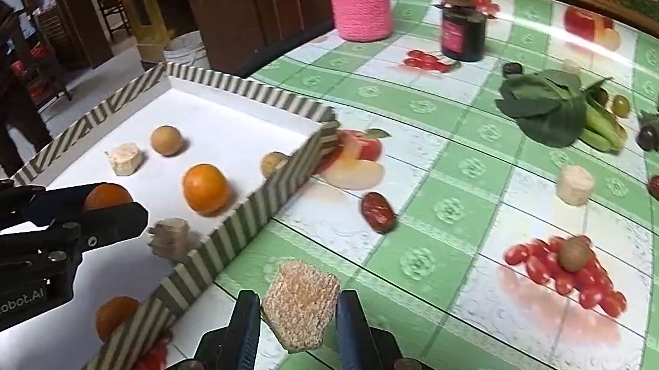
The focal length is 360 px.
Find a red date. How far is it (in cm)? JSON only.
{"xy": [377, 211], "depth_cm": 21.4}
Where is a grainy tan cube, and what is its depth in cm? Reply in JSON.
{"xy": [300, 303], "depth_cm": 11.6}
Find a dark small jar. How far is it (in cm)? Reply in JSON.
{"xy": [464, 23], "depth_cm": 32.8}
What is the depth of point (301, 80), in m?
0.373
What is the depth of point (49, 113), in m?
2.497
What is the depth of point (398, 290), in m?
0.192
